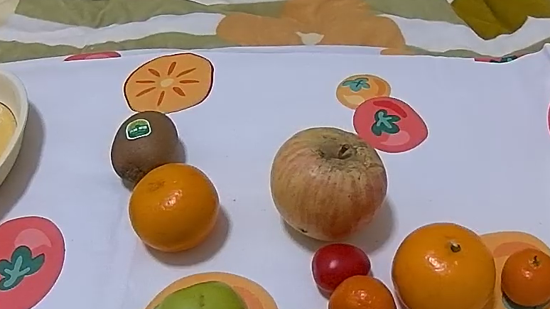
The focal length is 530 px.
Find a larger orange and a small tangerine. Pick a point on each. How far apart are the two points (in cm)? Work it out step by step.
Larger orange: pixel (443, 273), depth: about 29.0 cm
Small tangerine: pixel (530, 276), depth: about 30.8 cm
Difference across the image: about 6.2 cm
Depth difference = 30.8 - 29.0 = 1.8 cm
Total distance = sqrt(difference across the image^2 + depth difference^2) = sqrt(6.2^2 + 1.8^2) = 6.5 cm
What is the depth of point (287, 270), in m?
0.340
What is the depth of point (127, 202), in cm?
37.1
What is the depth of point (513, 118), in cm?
43.3
